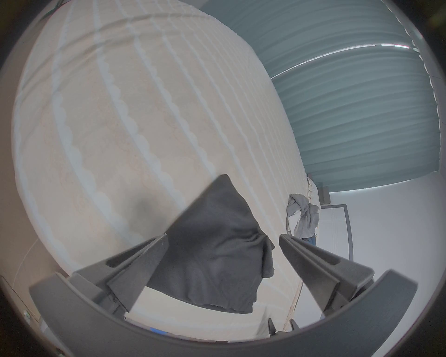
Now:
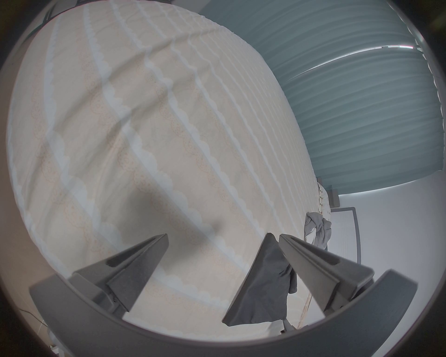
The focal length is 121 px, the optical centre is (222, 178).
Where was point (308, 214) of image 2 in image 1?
[291, 195]
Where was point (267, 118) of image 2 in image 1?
[239, 83]
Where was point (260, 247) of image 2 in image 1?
[208, 186]
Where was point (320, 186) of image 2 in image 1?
[309, 180]
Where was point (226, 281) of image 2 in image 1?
[140, 202]
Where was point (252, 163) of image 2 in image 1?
[206, 100]
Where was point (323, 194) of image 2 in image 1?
[312, 188]
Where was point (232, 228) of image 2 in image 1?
[162, 138]
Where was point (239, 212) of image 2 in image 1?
[177, 128]
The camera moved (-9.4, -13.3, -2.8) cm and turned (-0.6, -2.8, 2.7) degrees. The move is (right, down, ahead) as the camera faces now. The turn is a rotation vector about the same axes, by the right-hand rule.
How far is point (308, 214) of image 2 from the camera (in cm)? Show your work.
In image 1: (291, 195)
Lens distortion: too large to triangulate
Depth by eye ≈ 55.1 cm
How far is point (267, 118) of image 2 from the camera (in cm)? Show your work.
In image 1: (239, 83)
Lens distortion: too large to triangulate
Depth by eye ≈ 37.6 cm
